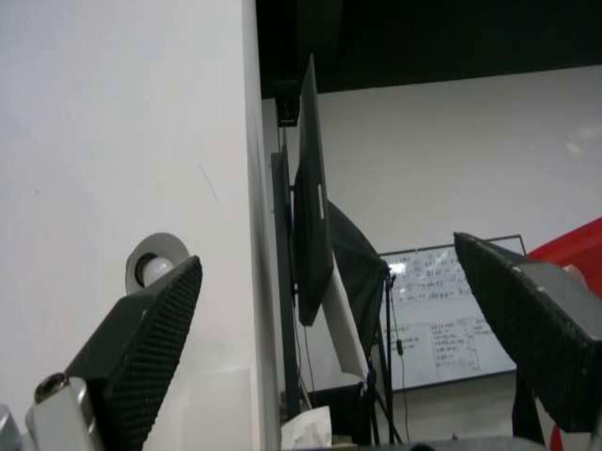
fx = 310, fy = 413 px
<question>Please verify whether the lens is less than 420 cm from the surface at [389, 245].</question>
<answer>yes</answer>
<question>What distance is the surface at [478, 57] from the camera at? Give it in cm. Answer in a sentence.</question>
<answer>Relative to the camera, the surface at [478, 57] sits at a depth of 344.6 cm.</answer>
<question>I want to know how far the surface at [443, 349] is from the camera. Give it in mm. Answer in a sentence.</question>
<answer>The surface at [443, 349] lies at roughly 2545 mm from the camera.</answer>
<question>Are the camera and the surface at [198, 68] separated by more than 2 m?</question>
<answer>no</answer>
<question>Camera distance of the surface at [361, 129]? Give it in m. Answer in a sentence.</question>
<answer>In this image, the depth of the surface at [361, 129] is roughly 3.313 m.</answer>
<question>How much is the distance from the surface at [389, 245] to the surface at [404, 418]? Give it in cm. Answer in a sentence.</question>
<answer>The vector from the surface at [389, 245] to the surface at [404, 418] has a length of 115.9 cm.</answer>
